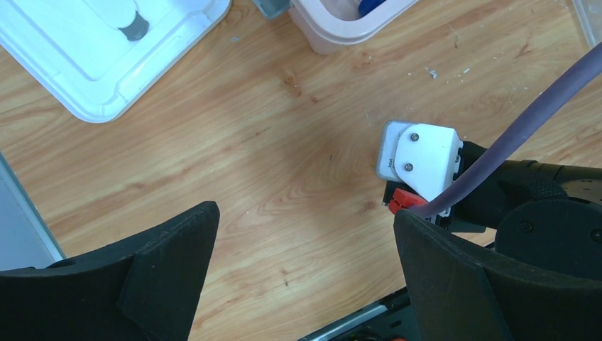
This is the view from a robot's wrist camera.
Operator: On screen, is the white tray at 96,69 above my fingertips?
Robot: yes
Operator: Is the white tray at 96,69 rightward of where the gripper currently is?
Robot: no
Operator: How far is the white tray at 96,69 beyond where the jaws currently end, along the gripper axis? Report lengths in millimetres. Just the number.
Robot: 214
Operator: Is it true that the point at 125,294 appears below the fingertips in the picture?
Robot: yes
